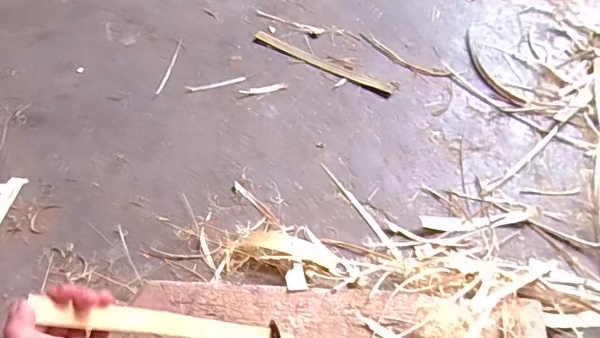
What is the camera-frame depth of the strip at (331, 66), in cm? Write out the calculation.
Opposite edges: (254, 34), (393, 92)
Actual size across the line of sight ≈ 30.0 cm
Apparent size = √((393 - 254)² + (92 - 34)²) = 151 px
Focal length ≈ 460 px
Distance from the camera = focal length · actual size / apparent size = 460 · 30.0 / 151 = 91.4 cm
